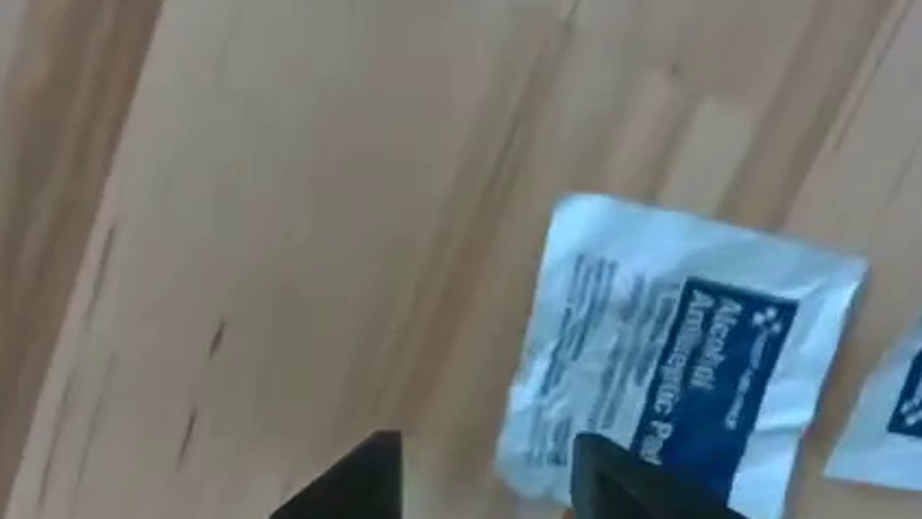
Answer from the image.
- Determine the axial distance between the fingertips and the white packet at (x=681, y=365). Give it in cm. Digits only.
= 1.3
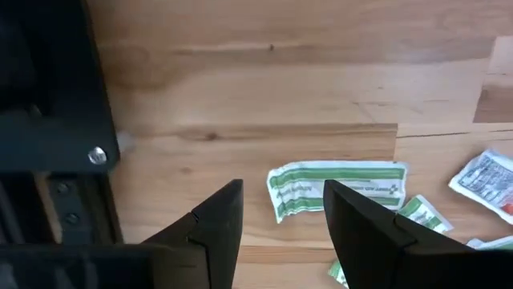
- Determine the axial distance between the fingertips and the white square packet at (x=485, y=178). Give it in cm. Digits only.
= 4.3
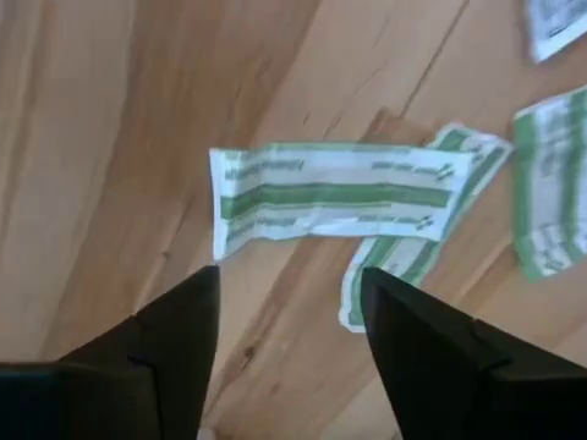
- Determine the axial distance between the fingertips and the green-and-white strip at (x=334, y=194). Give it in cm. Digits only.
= 3.1
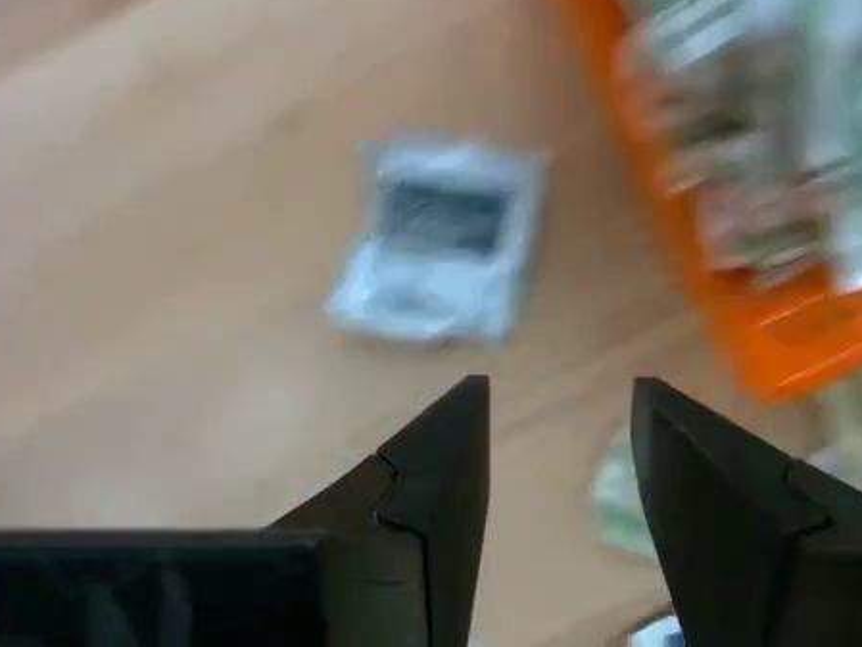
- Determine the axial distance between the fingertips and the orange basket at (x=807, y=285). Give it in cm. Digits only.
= 4.4
